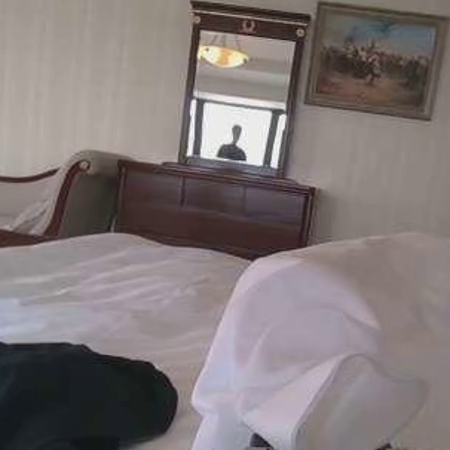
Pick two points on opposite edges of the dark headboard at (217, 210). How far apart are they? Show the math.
Actual size: about 113.1 cm
Endpoints: (119, 193), (309, 226)
Size in the image = sqrt((309 - 119)^2 + (226 - 193)^2) = 193 px
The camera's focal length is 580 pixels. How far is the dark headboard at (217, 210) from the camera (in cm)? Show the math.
Distance = focal length * actual size / size in the image = 580 * 113.1 / 193 = 339.9 cm
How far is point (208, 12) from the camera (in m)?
3.527
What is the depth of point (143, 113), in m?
3.769
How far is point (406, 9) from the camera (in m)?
3.497
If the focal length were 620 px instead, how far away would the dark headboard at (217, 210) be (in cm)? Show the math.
Distance = focal length * actual size / size in the image = 620 * 113.1 / 193 = 363.3 cm
